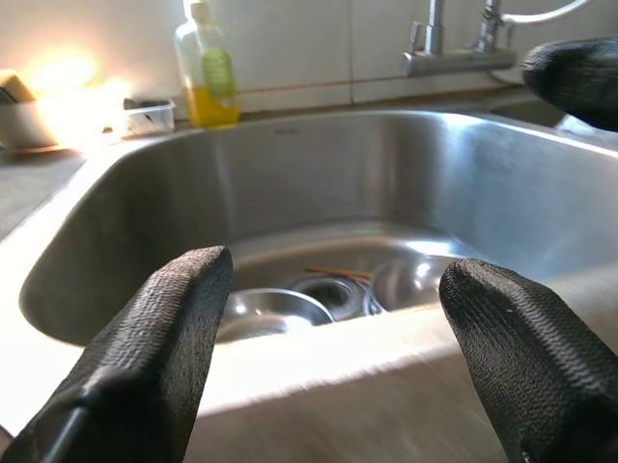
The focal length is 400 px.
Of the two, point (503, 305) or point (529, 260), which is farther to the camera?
point (529, 260)

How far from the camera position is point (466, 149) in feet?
1.642

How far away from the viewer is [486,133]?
0.473 m

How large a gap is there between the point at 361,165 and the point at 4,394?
0.518 metres

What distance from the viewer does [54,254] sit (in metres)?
0.232

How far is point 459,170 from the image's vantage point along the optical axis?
1.686ft

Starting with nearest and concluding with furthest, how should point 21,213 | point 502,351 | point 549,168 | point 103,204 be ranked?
point 502,351 → point 21,213 → point 103,204 → point 549,168

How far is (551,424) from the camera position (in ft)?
0.201

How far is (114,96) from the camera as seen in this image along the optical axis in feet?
1.798

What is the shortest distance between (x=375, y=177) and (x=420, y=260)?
184 millimetres

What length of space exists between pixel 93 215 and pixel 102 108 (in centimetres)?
27.6

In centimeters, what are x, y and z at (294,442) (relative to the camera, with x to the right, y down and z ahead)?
(-0.5, 5.5, 10.2)

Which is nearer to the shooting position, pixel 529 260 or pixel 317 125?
pixel 529 260

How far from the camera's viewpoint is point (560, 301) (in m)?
0.072

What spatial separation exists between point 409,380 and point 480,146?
43.2cm

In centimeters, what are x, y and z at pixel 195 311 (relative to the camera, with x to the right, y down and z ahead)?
(-2.2, 1.5, 7.2)

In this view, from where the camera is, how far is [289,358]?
0.127 meters

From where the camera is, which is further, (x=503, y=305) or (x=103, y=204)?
(x=103, y=204)

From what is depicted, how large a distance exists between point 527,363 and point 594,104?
0.104 meters

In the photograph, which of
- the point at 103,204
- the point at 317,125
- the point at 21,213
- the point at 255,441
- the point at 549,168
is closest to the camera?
the point at 255,441

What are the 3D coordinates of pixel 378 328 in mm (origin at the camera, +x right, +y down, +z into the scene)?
(23, 34, 137)

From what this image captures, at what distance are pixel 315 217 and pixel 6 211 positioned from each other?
0.402 m

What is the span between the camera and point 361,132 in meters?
0.573
